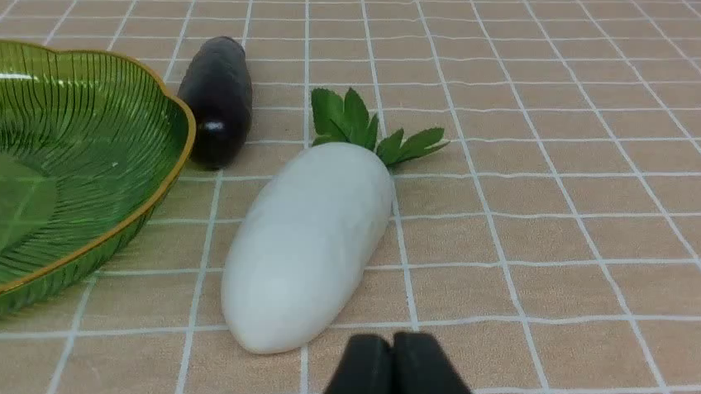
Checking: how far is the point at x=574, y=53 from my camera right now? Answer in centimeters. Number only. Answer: 54.0
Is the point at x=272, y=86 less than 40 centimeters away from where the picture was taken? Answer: no
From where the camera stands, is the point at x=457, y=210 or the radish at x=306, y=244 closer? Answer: radish at x=306, y=244
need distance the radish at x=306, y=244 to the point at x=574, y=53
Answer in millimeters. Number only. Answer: 327
